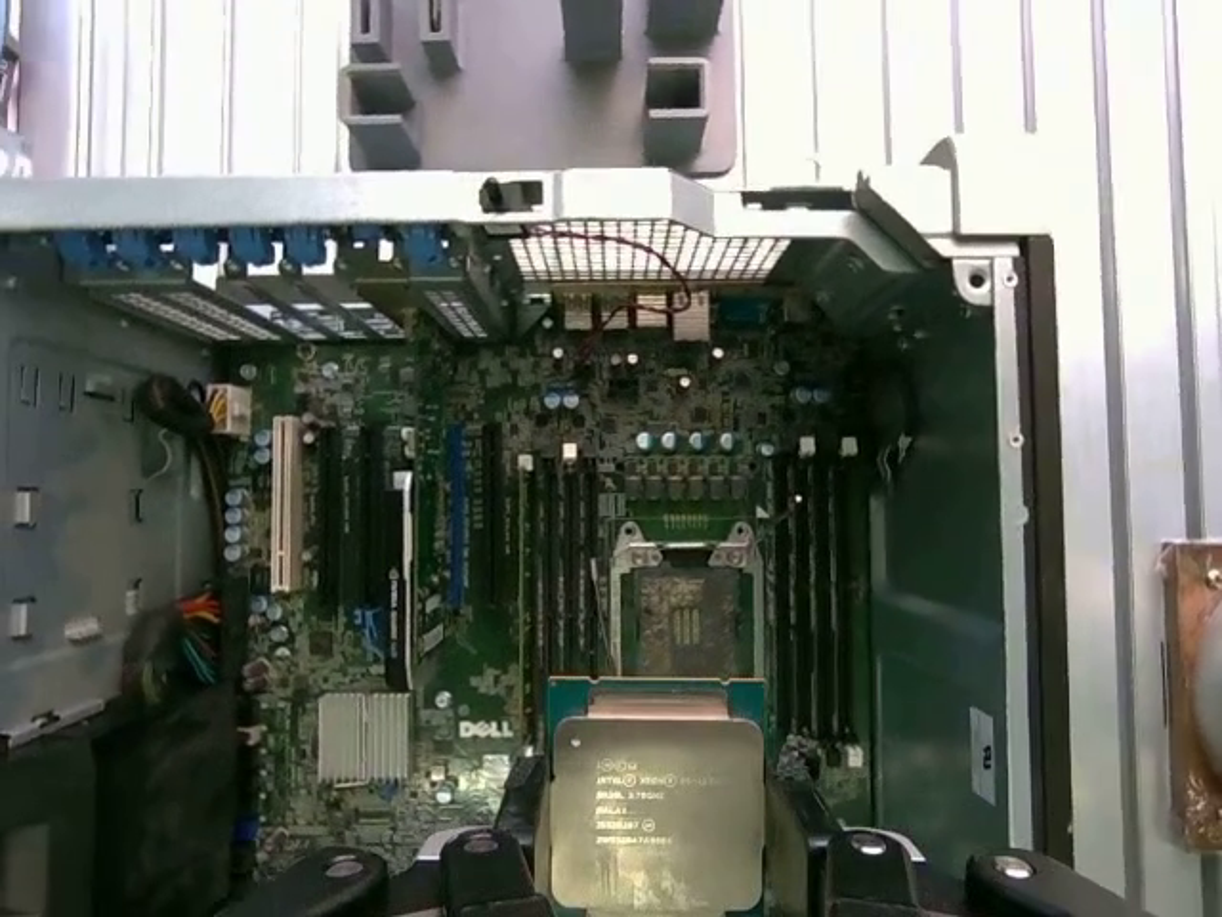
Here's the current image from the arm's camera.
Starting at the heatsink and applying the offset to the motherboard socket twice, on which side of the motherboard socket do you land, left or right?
right
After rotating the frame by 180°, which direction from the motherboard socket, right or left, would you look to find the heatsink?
right
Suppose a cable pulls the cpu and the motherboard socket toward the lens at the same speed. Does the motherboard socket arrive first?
no
